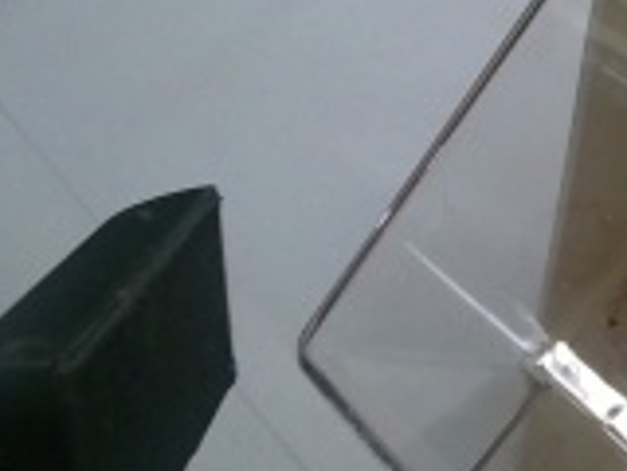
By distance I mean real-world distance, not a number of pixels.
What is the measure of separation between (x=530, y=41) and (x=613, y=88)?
32 millimetres

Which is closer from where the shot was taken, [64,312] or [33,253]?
[64,312]

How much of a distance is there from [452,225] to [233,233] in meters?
0.270

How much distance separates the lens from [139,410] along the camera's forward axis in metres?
0.079

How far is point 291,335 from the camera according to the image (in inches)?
14.50

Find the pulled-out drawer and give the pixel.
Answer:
[562,386]

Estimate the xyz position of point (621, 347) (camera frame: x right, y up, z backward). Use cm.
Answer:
(7.1, -2.6, -19.0)

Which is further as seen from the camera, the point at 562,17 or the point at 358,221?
the point at 358,221

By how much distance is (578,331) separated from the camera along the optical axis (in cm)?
19.4

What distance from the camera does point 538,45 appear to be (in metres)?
0.127

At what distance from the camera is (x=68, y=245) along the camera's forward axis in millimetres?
429

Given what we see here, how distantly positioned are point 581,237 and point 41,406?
0.437 feet

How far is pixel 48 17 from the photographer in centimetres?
52.4

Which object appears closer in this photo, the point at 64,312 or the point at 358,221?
the point at 64,312

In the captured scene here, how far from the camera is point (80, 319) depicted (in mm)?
74

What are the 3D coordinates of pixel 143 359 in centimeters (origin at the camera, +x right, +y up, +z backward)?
(-1.4, -1.1, -7.9)

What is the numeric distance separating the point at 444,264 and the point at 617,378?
6.7 centimetres

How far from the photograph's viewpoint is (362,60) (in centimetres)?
44.1
